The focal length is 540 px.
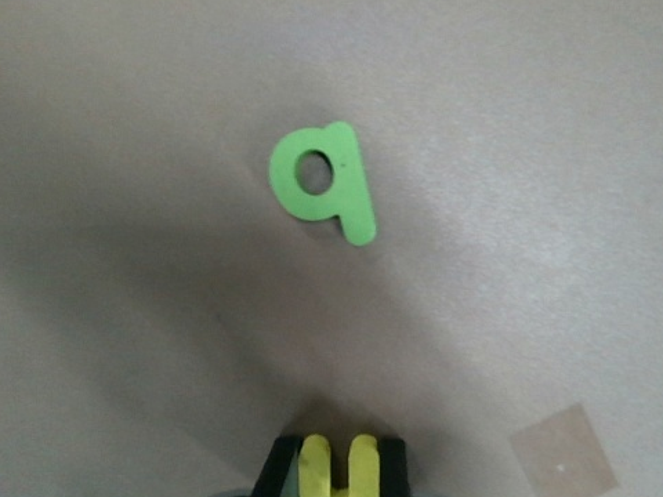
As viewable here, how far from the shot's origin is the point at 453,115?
146 mm

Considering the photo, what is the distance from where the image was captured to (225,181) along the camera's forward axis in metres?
0.151

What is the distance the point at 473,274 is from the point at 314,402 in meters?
0.059

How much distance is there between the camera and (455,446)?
153mm

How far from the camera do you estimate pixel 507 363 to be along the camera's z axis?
5.90 inches

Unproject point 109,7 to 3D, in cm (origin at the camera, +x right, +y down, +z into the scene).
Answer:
(-5.8, -6.4, 15.0)

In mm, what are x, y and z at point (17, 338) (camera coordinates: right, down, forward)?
(-89, 26, 158)

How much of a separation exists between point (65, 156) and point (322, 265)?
0.076 meters

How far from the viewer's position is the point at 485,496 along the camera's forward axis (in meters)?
0.153

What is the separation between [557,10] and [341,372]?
116mm

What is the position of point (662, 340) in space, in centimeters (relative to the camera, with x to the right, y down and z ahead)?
(9.6, 2.7, 14.6)

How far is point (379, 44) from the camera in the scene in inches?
5.74

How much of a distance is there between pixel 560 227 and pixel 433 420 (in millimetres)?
67

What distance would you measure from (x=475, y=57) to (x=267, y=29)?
56 mm

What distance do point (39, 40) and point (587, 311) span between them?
168 mm

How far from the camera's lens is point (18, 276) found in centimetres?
15.7

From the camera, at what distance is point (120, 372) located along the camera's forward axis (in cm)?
15.7

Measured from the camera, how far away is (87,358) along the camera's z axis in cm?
15.8
